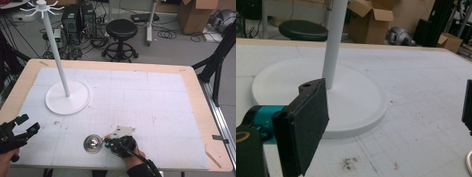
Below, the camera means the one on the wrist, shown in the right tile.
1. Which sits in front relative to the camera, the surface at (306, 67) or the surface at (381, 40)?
surface at (306, 67)
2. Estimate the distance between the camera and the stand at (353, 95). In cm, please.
32.3
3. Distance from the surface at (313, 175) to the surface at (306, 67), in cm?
21.5
